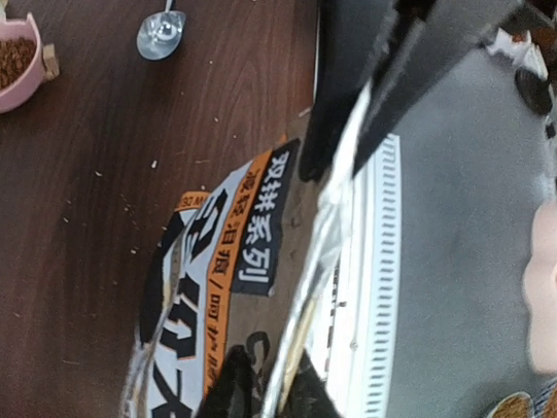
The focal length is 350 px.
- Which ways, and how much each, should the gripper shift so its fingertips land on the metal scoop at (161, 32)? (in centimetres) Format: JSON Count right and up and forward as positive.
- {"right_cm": -13.8, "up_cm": 9.4, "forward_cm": 38.2}
